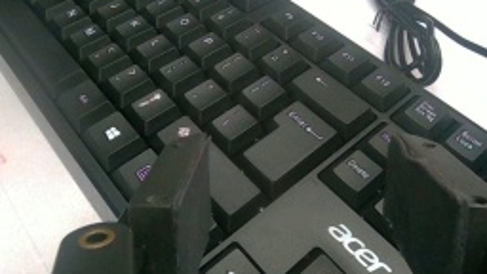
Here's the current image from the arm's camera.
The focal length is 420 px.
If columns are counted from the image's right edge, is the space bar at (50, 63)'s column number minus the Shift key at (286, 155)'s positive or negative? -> Positive
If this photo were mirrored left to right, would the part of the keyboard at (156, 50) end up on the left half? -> No
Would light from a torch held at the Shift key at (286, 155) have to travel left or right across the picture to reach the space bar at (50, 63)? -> Left
